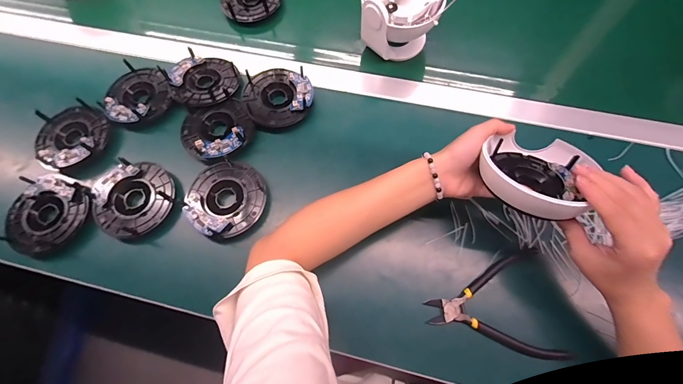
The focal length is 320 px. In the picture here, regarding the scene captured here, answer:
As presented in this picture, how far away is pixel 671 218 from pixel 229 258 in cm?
55.9

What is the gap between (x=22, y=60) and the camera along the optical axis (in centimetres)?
53.6

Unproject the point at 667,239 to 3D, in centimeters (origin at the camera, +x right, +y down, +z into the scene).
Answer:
(26.7, 3.9, 26.1)

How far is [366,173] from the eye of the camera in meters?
0.435

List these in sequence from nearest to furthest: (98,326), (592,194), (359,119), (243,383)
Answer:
(243,383), (592,194), (359,119), (98,326)

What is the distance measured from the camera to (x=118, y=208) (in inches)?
16.29

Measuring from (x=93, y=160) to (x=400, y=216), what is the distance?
43.4 centimetres

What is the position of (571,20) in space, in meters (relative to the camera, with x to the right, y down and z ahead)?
(0.541, -0.403, 0.748)

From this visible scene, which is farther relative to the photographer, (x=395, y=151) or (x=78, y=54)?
(x=78, y=54)

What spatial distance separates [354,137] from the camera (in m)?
0.452

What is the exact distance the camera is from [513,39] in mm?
829

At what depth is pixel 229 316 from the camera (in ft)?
1.004

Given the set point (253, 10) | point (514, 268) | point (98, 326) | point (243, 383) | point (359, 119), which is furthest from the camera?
point (98, 326)

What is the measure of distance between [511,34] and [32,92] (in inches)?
40.25

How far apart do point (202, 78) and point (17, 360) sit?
0.803m

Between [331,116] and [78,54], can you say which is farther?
[78,54]

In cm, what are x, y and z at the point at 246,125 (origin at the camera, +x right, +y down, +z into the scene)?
(-13.6, -9.5, 45.2)

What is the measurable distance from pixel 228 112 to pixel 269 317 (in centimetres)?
31.1

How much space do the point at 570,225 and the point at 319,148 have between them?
310 mm

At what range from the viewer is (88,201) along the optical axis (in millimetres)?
411

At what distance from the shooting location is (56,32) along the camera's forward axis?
0.551 metres

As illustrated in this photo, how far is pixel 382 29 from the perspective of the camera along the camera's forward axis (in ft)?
1.448

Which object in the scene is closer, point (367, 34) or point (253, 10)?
point (367, 34)
